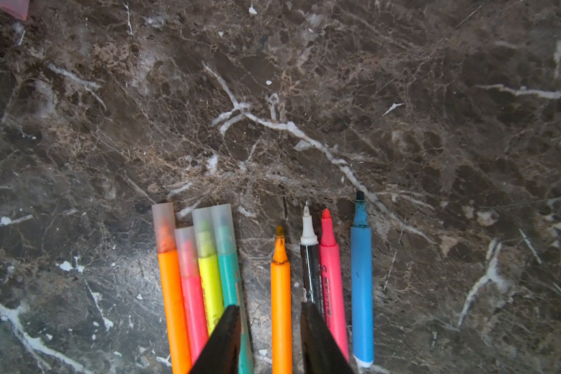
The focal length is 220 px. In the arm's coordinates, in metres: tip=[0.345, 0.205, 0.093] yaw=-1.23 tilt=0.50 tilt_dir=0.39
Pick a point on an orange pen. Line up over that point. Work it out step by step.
Orange pen: at (280, 265)
Where the gripper would land: (273, 268)
Gap right in the picture: about 0.005 m
Gap up in the picture: about 0.002 m
Picture right, in the arm's axes = (cos(yaw), sin(yaw)) = (cos(-1.23), sin(-1.23)) = (0.334, -0.942)
Picture up, in the arm's axes = (-sin(yaw), cos(yaw)) = (0.942, 0.334)
Move = gap right * picture right + gap up * picture up = 0.005 * (0.334, -0.942) + 0.002 * (0.942, 0.334) = (0.004, -0.004) m
Goal = tip + move = (0.345, 0.205) + (0.004, -0.004) = (0.349, 0.201) m
Length of the move = sqrt(0.004^2 + (-0.004)^2) = 0.006 m
Lined up already (within 0.02 m)? 0.006 < 0.02, so yes
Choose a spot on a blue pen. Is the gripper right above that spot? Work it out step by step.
Blue pen: at (360, 230)
Where the gripper would land: (273, 268)
Gap right in the picture: about 0.064 m
Gap up in the picture: about 0.027 m
Picture right, in the arm's axes = (cos(yaw), sin(yaw)) = (cos(-1.23), sin(-1.23)) = (0.334, -0.942)
Picture up, in the arm's axes = (-sin(yaw), cos(yaw)) = (0.942, 0.334)
Move = gap right * picture right + gap up * picture up = 0.064 * (0.334, -0.942) + 0.027 * (0.942, 0.334) = (0.047, -0.051) m
Goal = tip + move = (0.345, 0.205) + (0.047, -0.051) = (0.392, 0.154) m
Length of the move = sqrt(0.047^2 + (-0.051)^2) = 0.069 m
Lined up (within 0.02 m)? 0.069 >= 0.02, so no
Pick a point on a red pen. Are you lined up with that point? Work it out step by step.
Red pen: at (330, 249)
Where the gripper would land: (273, 268)
Gap right in the picture: about 0.042 m
Gap up in the picture: about 0.014 m
Picture right, in the arm's axes = (cos(yaw), sin(yaw)) = (cos(-1.23), sin(-1.23)) = (0.334, -0.942)
Picture up, in the arm's axes = (-sin(yaw), cos(yaw)) = (0.942, 0.334)
Move = gap right * picture right + gap up * picture up = 0.042 * (0.334, -0.942) + 0.014 * (0.942, 0.334) = (0.027, -0.035) m
Goal = tip + move = (0.345, 0.205) + (0.027, -0.035) = (0.372, 0.170) m
Length of the move = sqrt(0.027^2 + (-0.035)^2) = 0.044 m
Lined up (within 0.02 m)? 0.044 >= 0.02, so no
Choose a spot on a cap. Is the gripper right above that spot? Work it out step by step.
Cap: at (164, 223)
Where the gripper would land: (273, 268)
Gap right in the picture: about -0.086 m
Gap up in the picture: about 0.030 m
Picture right, in the arm's axes = (cos(yaw), sin(yaw)) = (cos(-1.23), sin(-1.23)) = (0.334, -0.942)
Picture up, in the arm's axes = (-sin(yaw), cos(yaw)) = (0.942, 0.334)
Move = gap right * picture right + gap up * picture up = -0.086 * (0.334, -0.942) + 0.030 * (0.942, 0.334) = (0.000, 0.091) m
Goal = tip + move = (0.345, 0.205) + (0.000, 0.091) = (0.345, 0.296) m
Length of the move = sqrt(0.000^2 + 0.091^2) = 0.091 m
Lined up (within 0.02 m)? 0.091 >= 0.02, so no
